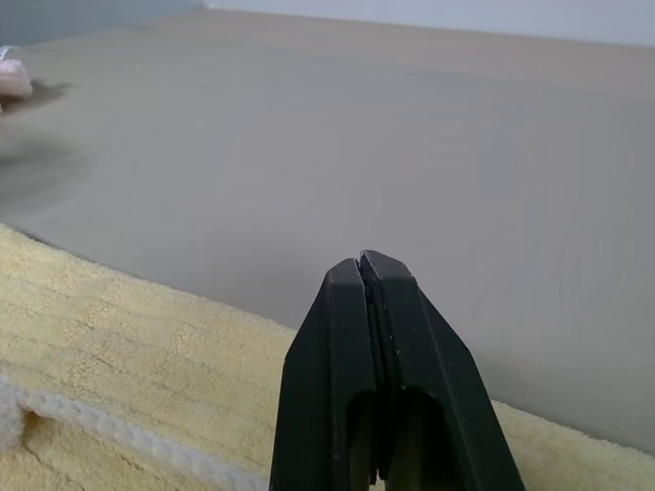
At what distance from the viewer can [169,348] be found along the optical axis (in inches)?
6.38

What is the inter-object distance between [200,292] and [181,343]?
3.1cm

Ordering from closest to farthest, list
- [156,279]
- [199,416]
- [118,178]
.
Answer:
1. [199,416]
2. [156,279]
3. [118,178]

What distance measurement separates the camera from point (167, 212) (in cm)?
24.6

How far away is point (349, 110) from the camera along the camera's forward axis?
357 mm

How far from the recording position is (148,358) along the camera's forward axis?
16.0cm

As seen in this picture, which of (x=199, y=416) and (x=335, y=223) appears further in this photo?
(x=335, y=223)

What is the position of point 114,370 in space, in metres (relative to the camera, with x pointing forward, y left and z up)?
(0.157, 0.081, -0.050)

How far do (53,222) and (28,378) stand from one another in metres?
0.123

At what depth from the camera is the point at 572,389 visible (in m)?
0.144

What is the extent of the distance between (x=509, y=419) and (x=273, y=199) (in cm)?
17.1

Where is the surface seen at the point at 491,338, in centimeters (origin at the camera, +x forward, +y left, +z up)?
(16.3, -6.8, -3.8)

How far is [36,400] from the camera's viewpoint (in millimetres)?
147

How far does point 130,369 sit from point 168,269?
0.060 m

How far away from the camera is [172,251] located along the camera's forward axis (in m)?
0.217

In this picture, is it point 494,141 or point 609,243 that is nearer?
point 609,243

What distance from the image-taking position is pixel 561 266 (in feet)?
0.630

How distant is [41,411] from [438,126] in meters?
0.302

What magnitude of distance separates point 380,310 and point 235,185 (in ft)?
0.693

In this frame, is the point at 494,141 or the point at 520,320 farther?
the point at 494,141

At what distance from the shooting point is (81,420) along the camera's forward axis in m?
0.142

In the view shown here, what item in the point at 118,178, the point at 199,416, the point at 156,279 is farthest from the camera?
the point at 118,178

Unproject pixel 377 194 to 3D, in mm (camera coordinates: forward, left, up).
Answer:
(249, -33, 30)
